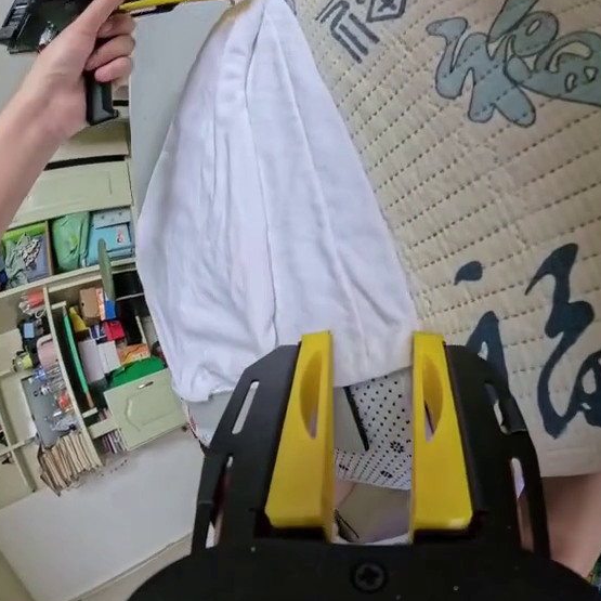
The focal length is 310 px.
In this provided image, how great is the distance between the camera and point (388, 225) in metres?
0.213

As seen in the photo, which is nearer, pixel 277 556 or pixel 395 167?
pixel 277 556

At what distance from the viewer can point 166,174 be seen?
0.496 m

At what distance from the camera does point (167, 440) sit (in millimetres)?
2774

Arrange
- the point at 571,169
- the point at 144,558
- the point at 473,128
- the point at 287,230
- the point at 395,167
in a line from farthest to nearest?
the point at 144,558
the point at 287,230
the point at 395,167
the point at 473,128
the point at 571,169

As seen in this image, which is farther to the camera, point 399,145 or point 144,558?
point 144,558

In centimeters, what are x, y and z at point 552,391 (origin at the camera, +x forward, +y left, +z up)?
(13.0, -14.3, -4.9)

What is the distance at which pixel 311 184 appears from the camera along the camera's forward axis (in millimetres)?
247

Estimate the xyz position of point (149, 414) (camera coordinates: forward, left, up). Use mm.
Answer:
(2292, 1266, -857)

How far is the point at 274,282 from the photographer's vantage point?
0.970 feet

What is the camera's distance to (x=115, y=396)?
218.0 cm

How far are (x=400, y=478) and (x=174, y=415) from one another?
8.459 feet

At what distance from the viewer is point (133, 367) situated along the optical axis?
249.7cm

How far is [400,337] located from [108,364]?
9.475 feet

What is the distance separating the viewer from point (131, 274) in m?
2.446

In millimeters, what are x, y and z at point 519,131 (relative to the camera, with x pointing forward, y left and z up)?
(125, -110, 97)

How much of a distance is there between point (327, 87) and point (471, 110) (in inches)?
5.12

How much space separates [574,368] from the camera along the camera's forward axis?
4.68 inches

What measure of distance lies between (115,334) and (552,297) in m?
3.067

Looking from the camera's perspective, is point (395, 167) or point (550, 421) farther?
point (395, 167)

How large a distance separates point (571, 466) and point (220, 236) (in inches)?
15.90

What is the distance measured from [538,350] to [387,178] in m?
0.152

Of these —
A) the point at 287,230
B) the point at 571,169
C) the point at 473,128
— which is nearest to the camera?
the point at 571,169
